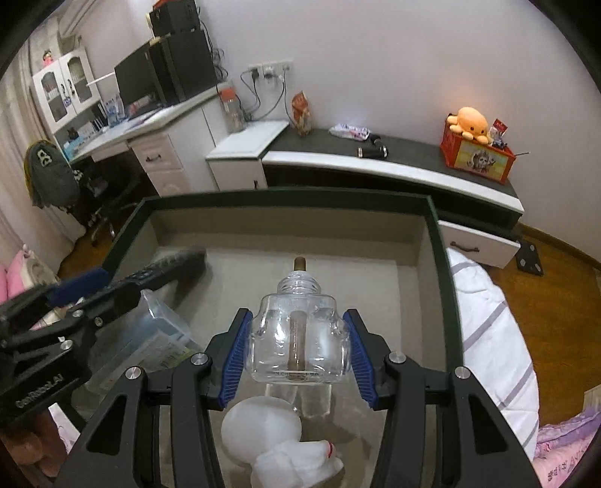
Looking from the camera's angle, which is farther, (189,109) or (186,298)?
(189,109)

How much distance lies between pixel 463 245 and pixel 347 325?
3.341ft

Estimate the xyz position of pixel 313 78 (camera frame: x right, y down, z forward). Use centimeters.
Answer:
(8.4, -85.6, 86.3)

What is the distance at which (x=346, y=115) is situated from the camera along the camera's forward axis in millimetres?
979

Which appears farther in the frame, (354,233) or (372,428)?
(354,233)

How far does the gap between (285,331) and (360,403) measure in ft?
0.277

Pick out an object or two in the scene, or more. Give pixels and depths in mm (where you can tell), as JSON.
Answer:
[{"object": "box", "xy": [437, 239], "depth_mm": 139}, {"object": "glass bottle", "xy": [299, 337]}]

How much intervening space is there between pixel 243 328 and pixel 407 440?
0.080 m

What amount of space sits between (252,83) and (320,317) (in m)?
1.283

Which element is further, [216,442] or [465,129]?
[465,129]

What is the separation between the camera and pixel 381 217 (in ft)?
0.582

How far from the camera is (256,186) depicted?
1.062m

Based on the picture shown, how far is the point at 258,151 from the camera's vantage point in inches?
36.60

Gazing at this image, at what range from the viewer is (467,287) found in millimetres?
162

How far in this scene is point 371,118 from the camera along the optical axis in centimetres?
94.2

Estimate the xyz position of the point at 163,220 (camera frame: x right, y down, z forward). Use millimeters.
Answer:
(-149, -41, 228)

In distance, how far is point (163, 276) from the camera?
0.516 feet

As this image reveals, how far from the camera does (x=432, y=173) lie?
0.760 m
